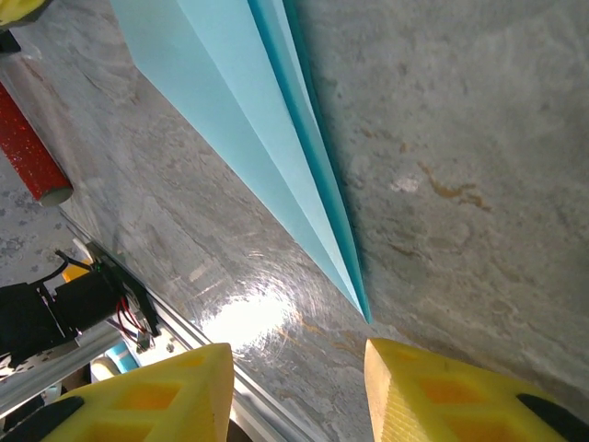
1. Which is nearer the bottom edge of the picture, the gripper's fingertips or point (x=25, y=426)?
Point (x=25, y=426)
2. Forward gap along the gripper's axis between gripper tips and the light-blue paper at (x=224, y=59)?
~47 millimetres
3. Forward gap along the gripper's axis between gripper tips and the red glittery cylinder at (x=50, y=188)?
~314 millimetres
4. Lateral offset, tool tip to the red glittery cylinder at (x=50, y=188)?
Left by 279 millimetres
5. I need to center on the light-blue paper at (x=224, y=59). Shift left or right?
Left
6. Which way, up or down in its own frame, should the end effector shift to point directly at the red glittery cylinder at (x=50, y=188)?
Down
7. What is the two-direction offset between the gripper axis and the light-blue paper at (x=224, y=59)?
Left by 22 millimetres, up by 70 millimetres
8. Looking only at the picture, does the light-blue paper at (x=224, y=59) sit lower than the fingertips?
No
